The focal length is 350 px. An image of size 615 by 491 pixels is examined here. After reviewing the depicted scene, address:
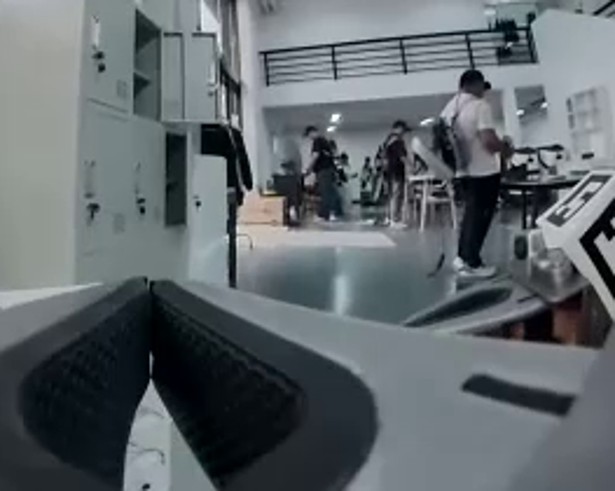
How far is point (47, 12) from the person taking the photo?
2.193 ft

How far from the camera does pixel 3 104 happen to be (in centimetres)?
72.7

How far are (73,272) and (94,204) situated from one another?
0.201 metres

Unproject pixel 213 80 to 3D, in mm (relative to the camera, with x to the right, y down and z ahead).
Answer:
(-354, -675, 1344)

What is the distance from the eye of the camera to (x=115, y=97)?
0.906m

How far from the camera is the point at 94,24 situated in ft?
2.414

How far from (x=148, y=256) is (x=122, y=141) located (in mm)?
470

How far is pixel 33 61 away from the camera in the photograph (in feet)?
2.298

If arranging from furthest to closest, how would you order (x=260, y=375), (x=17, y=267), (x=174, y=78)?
(x=174, y=78), (x=17, y=267), (x=260, y=375)

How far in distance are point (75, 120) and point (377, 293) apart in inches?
99.94

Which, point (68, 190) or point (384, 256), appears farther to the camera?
point (384, 256)

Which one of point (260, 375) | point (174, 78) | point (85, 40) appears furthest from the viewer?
point (174, 78)

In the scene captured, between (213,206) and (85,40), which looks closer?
(85,40)

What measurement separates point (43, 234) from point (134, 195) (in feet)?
1.219

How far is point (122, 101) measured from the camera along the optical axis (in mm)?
955

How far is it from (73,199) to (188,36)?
925mm

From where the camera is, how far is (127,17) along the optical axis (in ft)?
2.996

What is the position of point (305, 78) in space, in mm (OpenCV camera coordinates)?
(103, -2528, 5304)

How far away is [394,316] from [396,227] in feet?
10.212

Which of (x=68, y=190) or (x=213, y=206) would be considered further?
(x=213, y=206)

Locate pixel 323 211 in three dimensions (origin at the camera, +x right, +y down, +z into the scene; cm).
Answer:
(25.4, -50.6, 576.1)

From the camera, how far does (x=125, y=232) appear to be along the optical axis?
3.491 feet

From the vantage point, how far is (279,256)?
396.2 centimetres
